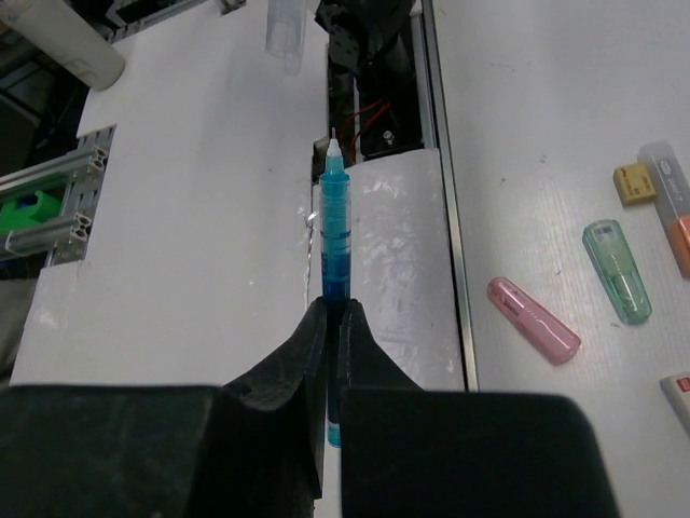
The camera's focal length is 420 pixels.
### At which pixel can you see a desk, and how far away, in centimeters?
(538, 109), 41.9 cm

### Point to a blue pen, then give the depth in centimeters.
(334, 220), 13.1 cm

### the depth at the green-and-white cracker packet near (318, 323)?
There isn't a green-and-white cracker packet in this view.

